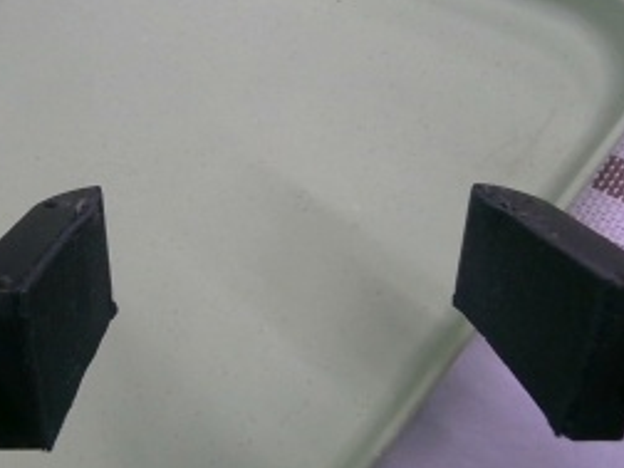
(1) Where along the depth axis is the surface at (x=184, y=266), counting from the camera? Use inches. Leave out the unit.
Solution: 6.3
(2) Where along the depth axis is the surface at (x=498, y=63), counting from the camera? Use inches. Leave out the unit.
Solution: 6.6
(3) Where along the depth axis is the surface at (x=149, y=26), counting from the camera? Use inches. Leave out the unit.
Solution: 7.9
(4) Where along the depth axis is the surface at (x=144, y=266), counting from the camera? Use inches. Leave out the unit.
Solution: 6.4
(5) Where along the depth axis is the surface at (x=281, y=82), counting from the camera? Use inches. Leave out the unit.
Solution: 7.1
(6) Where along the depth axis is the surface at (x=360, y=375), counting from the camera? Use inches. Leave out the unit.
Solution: 5.5
